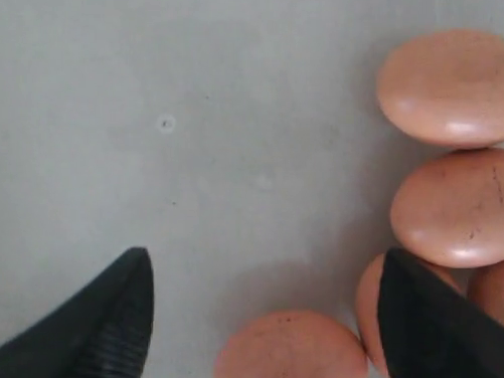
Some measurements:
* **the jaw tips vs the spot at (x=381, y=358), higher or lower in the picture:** Higher.
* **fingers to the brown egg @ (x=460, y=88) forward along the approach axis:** 2 inches.
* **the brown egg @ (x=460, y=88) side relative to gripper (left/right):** Right.
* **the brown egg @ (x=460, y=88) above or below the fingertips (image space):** Above.
